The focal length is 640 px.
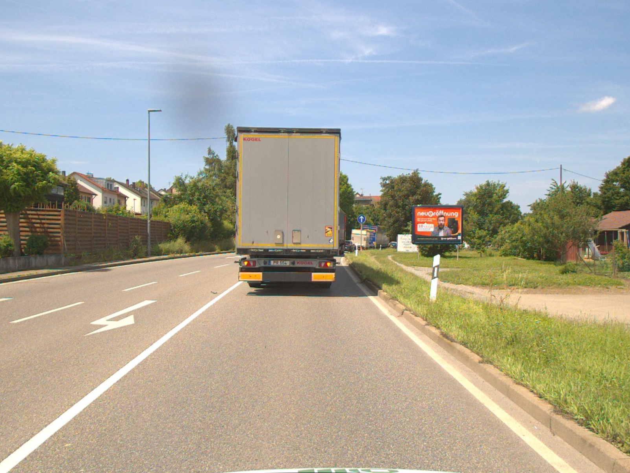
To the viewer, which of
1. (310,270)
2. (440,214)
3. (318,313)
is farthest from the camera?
(440,214)

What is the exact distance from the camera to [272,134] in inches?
611

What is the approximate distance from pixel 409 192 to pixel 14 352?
64.8 meters

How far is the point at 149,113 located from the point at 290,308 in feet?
87.2

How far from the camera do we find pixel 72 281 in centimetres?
1924

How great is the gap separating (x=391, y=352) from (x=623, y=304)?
13.3m

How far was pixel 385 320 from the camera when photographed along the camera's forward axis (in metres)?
11.5

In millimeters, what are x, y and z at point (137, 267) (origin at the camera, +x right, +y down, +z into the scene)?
(-7400, 1236, 26534)

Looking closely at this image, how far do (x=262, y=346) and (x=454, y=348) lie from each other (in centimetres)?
254

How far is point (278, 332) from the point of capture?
9.81 metres

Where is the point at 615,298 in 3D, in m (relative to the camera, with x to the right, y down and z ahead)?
(9.76, 1.90, 20.64)

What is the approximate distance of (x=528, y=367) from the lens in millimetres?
6291

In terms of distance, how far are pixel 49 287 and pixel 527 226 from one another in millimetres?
39064

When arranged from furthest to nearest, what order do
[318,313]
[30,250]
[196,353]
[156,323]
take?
[30,250], [318,313], [156,323], [196,353]

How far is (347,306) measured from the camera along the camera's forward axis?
1345cm

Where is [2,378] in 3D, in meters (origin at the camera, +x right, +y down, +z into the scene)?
(-3.18, 1.37, 6.46)

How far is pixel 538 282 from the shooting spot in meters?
26.2

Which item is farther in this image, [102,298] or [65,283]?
[65,283]

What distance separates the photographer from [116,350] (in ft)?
26.7

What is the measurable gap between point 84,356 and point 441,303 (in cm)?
671

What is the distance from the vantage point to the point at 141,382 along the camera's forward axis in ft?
21.4

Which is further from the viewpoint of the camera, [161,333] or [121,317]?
[121,317]

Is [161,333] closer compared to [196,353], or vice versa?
[196,353]
